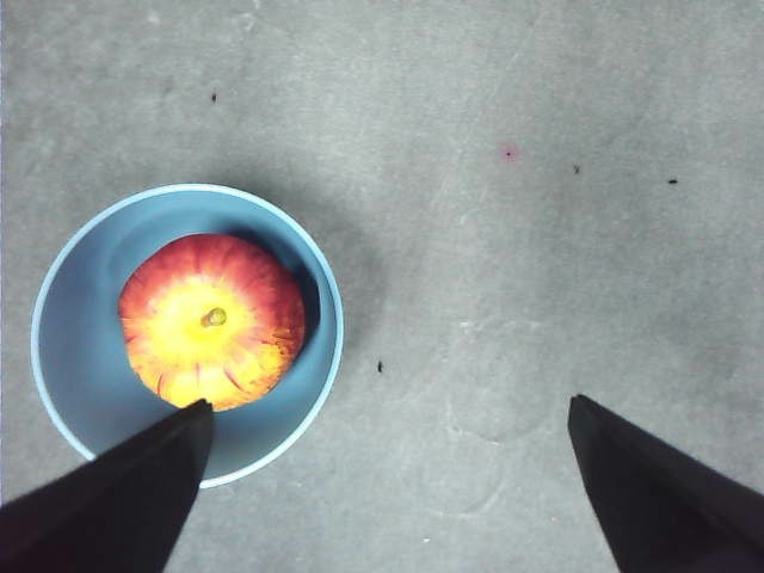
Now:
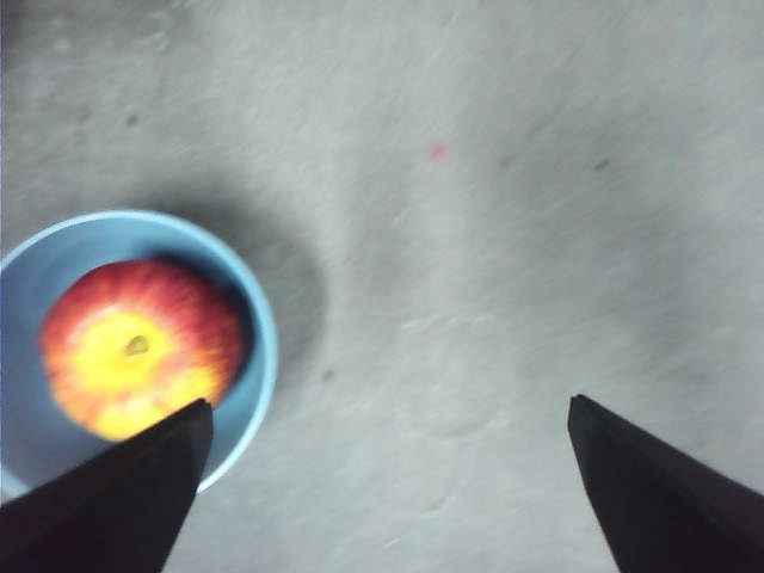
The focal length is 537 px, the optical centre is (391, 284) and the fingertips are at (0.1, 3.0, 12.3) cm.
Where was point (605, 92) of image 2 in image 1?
[685, 107]
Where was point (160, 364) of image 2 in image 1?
[236, 338]
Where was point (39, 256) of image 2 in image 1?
[119, 222]
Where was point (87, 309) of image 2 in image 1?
[172, 277]
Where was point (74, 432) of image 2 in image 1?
[146, 397]
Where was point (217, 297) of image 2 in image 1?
[289, 278]
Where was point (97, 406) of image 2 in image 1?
[172, 372]
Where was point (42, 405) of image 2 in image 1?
[117, 367]
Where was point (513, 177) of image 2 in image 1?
[584, 185]
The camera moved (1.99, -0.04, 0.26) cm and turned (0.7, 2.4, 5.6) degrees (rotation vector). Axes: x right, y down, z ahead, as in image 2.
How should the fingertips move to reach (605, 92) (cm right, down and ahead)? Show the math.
Same point in image 1: (685, 107)
Lens distortion: small
Corrected for the turn = (685, 107) rotated by (-0.7, -2.4, -5.6) degrees = (638, 92)
Parallax in x = 638 - 605 = 33 px
Pixels from centre = 638 - 391 = 247 px
Depth = (focal length × move right - pixels from centre × move ahead) / parallax = (537 × 1.99 - 247 × 0.26) / 33 = (1068.63 - 64.22) / 33 = 1004.41 / 33 = 30.4 cm
Right of the camera = (x - centre x) × depth / focal length = (605 - 391) × 30.4 / 537 = 12.1 cm
Down from the camera = (y - centre y) × depth / focal length = (92 - 284) × 30.4 / 537 = -10.9 cm
From the fingertips = (right, down, depth) - fingertips = (12.1, -10.9, 30.4) - (0.1, 3.0, 12.3) = (12.0, -13.9, 18.1) cm
Between the fingers? no
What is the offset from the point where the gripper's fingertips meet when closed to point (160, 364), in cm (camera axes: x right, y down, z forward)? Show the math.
Same point in image 1: (236, 338)
Lens distortion: small
Corrected for the turn = (236, 338) rotated by (-0.7, -2.4, -5.6) degrees = (218, 362)
Parallax in x = 218 - 160 = 58 px
Pixels from centre = 218 - 391 = -173 px
Depth = (focal length × move right - pixels from centre × move ahead) / parallax = (537 × 1.99 - (-173) × 0.26) / 58 = (1068.63 - (-44.98)) / 58 = 1113.61 / 58 = 19.2 cm
Right of the camera = (x - centre x) × depth / focal length = (160 - 391) × 19.2 / 537 = -8.3 cm
Down from the camera = (y - centre y) × depth / focal length = (364 - 284) × 19.2 / 537 = 2.9 cm
From the fingertips = (right, down, depth) - fingertips = (-8.3, 2.9, 19.2) - (0.1, 3.0, 12.3) = (-8.4, -0.1, 6.9) cm
Between the fingers? no
